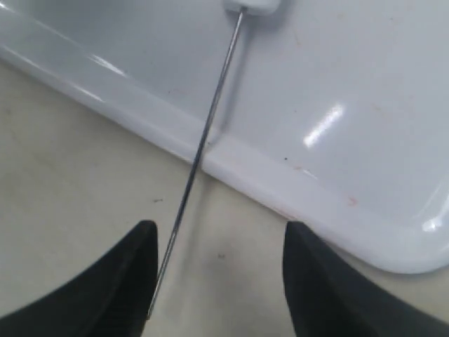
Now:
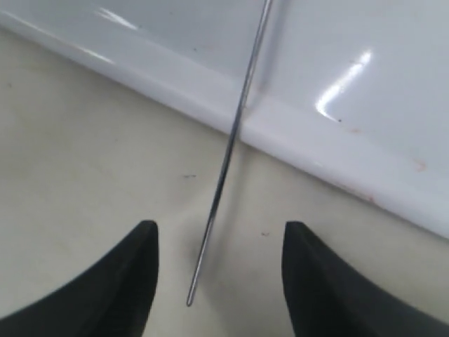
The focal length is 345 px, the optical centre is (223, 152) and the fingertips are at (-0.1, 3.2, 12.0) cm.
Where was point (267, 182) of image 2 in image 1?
[224, 209]
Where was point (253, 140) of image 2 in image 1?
[213, 170]
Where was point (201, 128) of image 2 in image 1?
[169, 159]
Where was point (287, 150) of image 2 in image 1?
[240, 181]
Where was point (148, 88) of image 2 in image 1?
[127, 122]
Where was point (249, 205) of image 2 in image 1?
[207, 228]
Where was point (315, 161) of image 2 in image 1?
[263, 191]
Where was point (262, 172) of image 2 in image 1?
[219, 200]
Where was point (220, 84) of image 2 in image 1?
[188, 122]
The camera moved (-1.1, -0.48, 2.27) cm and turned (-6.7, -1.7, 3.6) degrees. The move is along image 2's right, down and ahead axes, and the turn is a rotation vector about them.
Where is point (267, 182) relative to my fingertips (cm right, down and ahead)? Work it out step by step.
In image 1: (224, 209)
Lens distortion: small
With the camera's turn undone = (224, 209) rotated by (6.7, 1.7, -3.6) degrees = (236, 168)
Disparity in x = 236 - 267 = -31 px
Pixels from centre = 236 - 223 = 13 px
Depth = (focal length * move right - pixels from centre * move ahead) / disparity = (345 * (-1.1) - 13 * 2.27) / (-31) = (-379.5 - 29.51) / (-31) = -409.01 / (-31) = 13.2 cm
Right of the camera = (x - centre x) * depth / focal length = (267 - 223) * 13.2 / 345 = 1.7 cm
Down from the camera = (y - centre y) * depth / focal length = (182 - 152) * 13.2 / 345 = 1.1 cm
From the fingertips = (right, down, depth) - fingertips = (1.7, 1.1, 13.2) - (-0.1, 3.2, 12.0) = (1.8, -2.1, 1.2) cm
If I closed now, would that point be between the fingertips? no
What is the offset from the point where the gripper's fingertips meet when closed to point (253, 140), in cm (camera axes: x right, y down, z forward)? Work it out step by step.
In image 1: (213, 170)
Lens distortion: small
With the camera's turn undone = (213, 170) rotated by (6.7, 1.7, -3.6) degrees = (223, 130)
Disparity in x = 223 - 253 = -30 px
Pixels from centre = 223 - 223 = 0 px
Depth = (focal length * move right - pixels from centre * move ahead) / disparity = (345 * (-1.1) - 0 * 2.27) / (-30) = (-379.5 - 0) / (-30) = -379.5 / (-30) = 12.7 cm
Right of the camera = (x - centre x) * depth / focal length = (253 - 223) * 12.7 / 345 = 1.1 cm
Down from the camera = (y - centre y) * depth / focal length = (140 - 152) * 12.7 / 345 = -0.4 cm
From the fingertips = (right, down, depth) - fingertips = (1.1, -0.4, 12.7) - (-0.1, 3.2, 12.0) = (1.2, -3.6, 0.7) cm
If I closed now, would that point be between the fingertips? no
